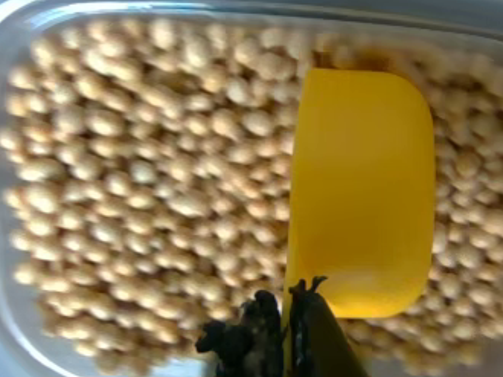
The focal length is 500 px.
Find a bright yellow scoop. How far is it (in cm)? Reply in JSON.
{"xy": [360, 228], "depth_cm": 11.2}
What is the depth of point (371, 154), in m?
0.11
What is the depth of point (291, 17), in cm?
11.4
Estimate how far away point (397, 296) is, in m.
0.11
